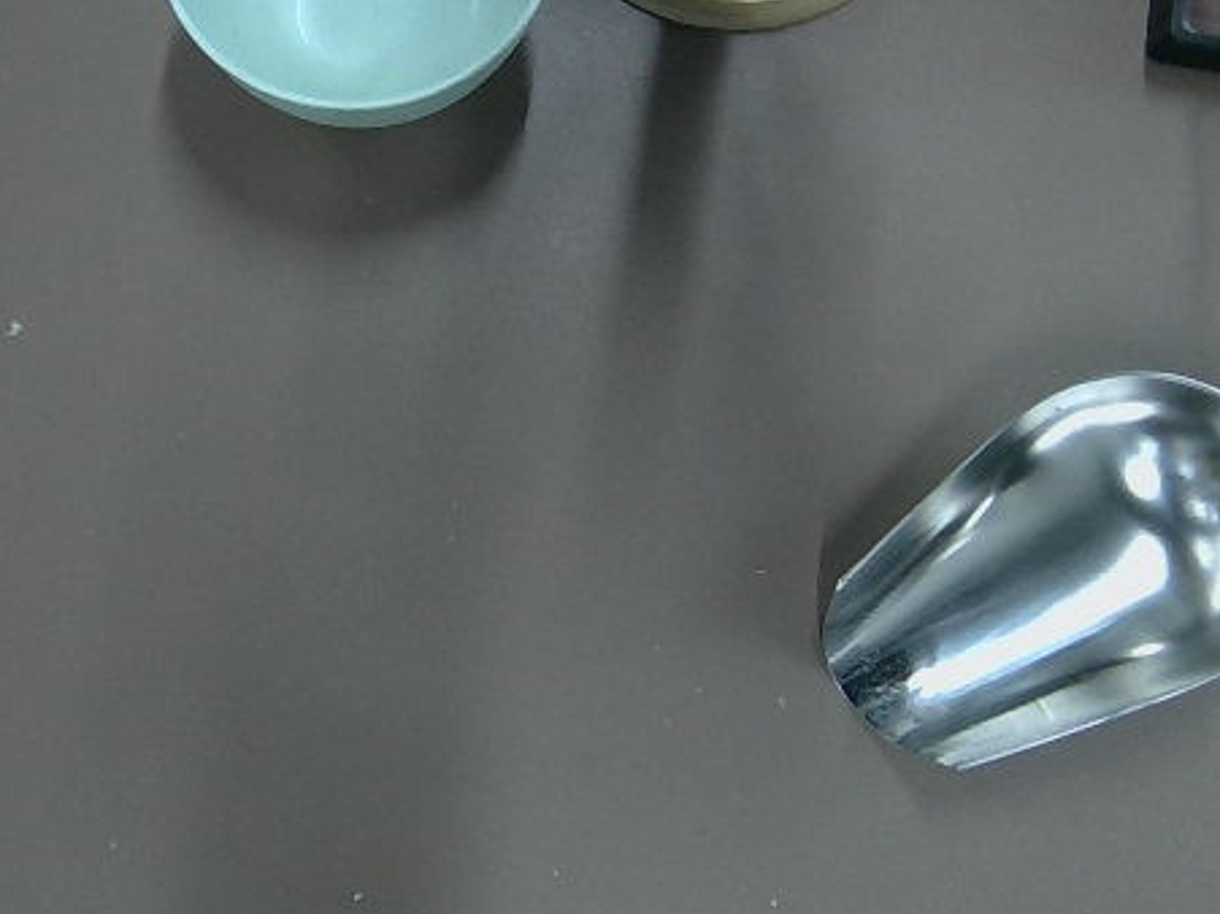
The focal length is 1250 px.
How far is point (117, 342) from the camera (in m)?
0.45
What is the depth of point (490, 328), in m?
0.44
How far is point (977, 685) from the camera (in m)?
0.40
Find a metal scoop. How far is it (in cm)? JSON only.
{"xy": [1069, 569], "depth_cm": 39.7}
